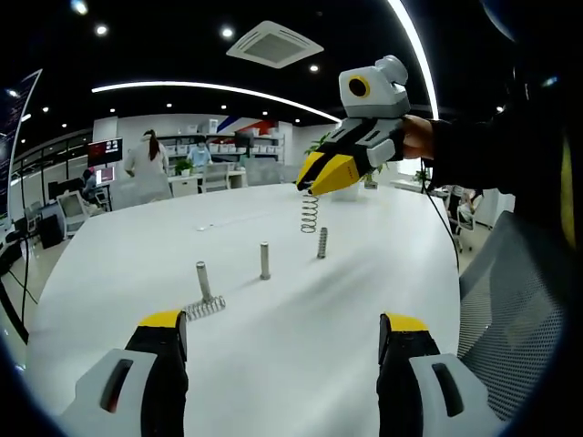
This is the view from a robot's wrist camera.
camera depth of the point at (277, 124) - 240.6 inches.
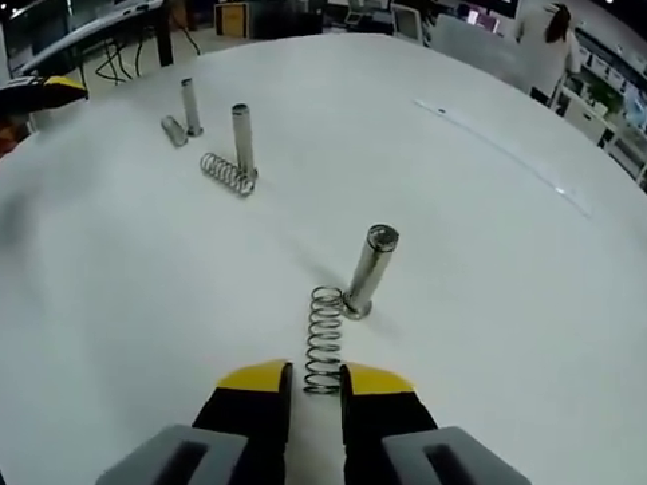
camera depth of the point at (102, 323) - 4.7 inches.
